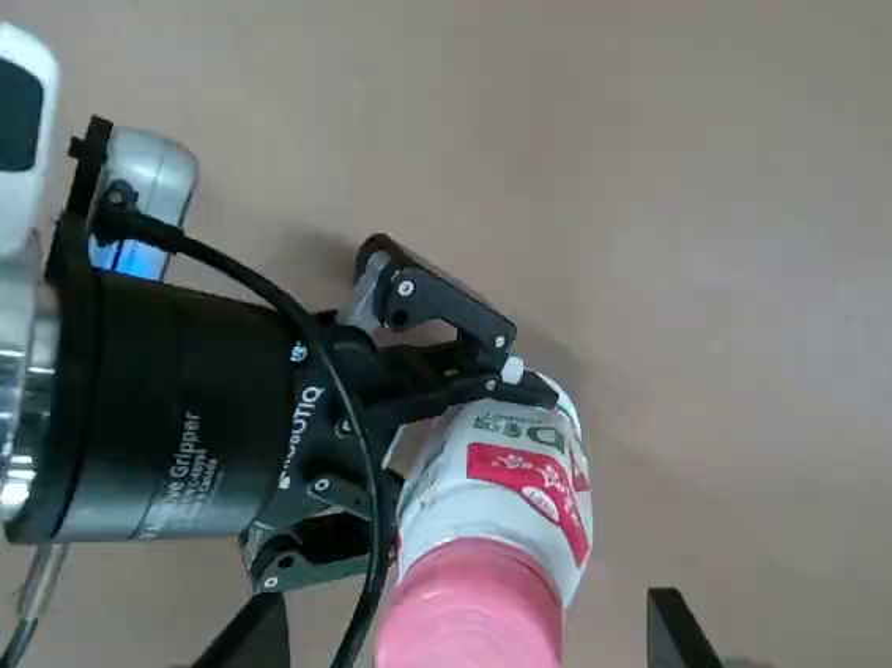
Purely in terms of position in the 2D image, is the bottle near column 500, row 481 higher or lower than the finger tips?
higher
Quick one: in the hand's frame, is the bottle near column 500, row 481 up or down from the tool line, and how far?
1.0 in up
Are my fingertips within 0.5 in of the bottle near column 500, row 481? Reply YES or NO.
NO
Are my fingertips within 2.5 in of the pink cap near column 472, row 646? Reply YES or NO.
YES
